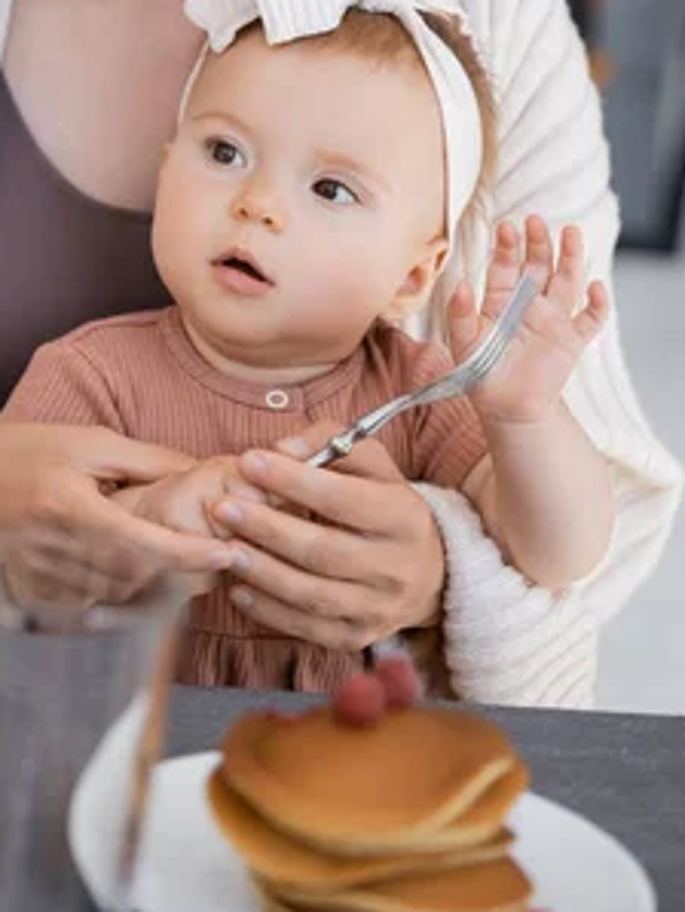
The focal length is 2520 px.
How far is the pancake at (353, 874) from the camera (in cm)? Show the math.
Endpoints: (205, 798), (510, 859)
Actual size ≈ 11.0 cm
Size in the image = sqrt((510 - 205)^2 + (859 - 798)^2) = 311 px
Depth = focal length * actual size / size in the image = 2520 * 11.0 / 311 = 89.1 cm
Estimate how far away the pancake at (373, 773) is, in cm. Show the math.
Endpoints: (223, 781), (524, 781)
Actual size ≈ 10.7 cm
Size in the image = 524 - 223 = 301 px
Depth = focal length * actual size / size in the image = 2520 * 10.7 / 301 = 89.6 cm
